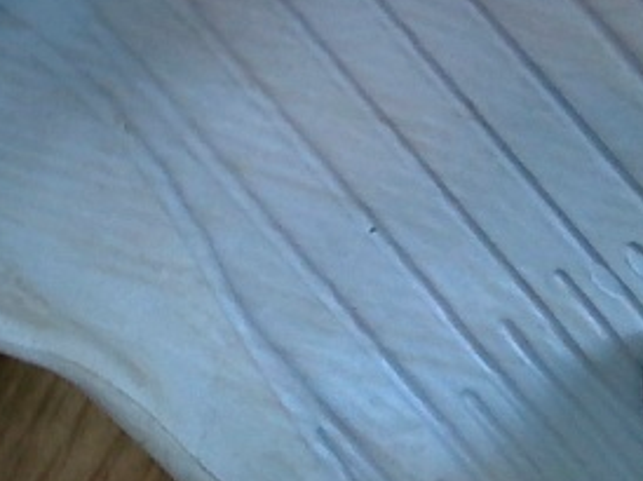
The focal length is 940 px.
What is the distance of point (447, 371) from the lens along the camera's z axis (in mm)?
108

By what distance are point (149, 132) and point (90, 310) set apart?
21 millimetres

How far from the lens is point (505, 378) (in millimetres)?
109

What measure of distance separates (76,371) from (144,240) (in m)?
0.016

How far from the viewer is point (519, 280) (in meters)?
0.110

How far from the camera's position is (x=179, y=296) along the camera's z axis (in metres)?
0.105

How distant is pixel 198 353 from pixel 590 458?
4.4 centimetres

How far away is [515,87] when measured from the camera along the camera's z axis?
11.1cm

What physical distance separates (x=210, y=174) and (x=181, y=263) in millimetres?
11

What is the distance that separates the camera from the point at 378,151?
0.108 meters

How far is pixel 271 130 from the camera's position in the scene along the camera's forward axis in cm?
10.7

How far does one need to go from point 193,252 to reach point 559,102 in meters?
0.045

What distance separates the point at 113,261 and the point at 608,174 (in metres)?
0.057

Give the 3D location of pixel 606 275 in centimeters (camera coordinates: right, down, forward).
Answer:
(3.2, 0.4, 11.1)

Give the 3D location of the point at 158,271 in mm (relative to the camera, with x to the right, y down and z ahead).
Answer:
(-18, 3, 105)

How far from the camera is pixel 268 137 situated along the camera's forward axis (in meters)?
0.107

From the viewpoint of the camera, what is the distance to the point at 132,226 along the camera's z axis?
0.104 meters

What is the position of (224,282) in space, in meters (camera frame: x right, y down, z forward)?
(-0.011, 0.005, 0.106)
